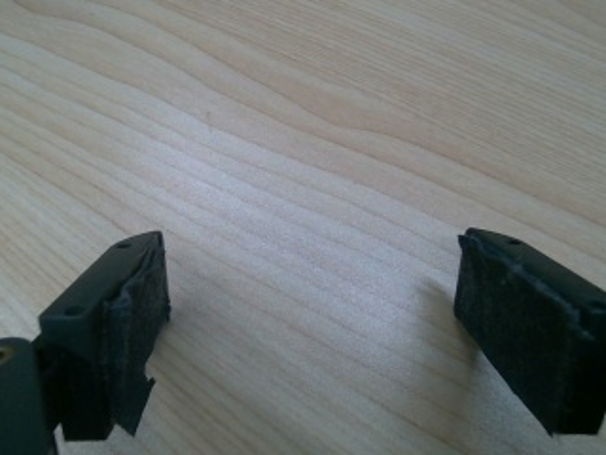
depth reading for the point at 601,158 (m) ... 0.13
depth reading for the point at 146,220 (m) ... 0.11
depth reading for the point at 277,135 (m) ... 0.13
